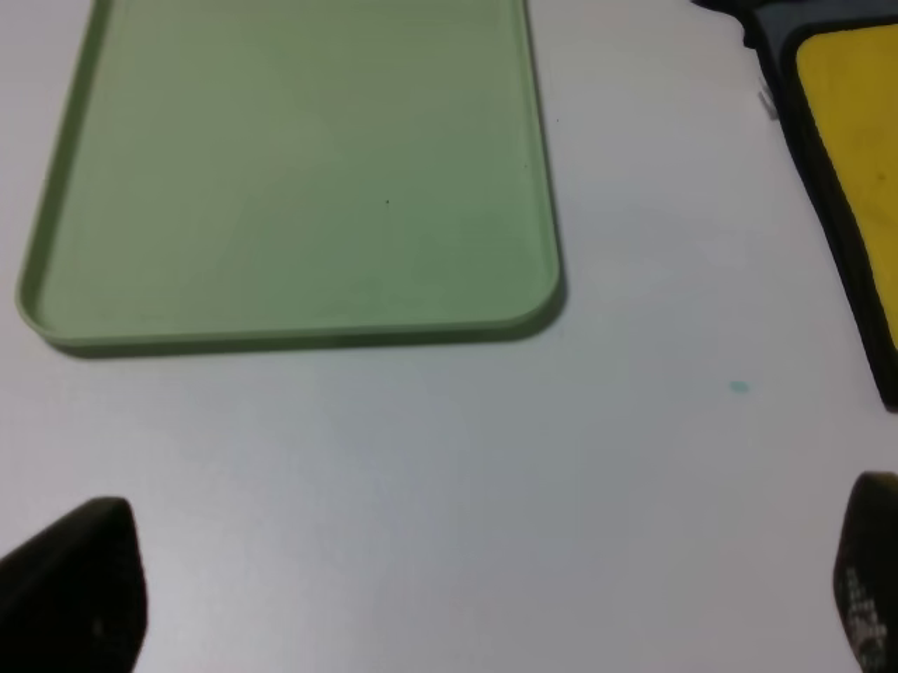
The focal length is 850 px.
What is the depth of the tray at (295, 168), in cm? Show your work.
True size ≈ 26.1 cm
Edges: (49, 177), (547, 177)
Size in the image = 547 − 49 = 498 px
Depth = focal length × true size / size in the image = 850 × 26.1 / 498 = 44.5 cm
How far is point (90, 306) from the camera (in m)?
0.416
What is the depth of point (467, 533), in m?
0.355
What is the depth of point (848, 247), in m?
0.420
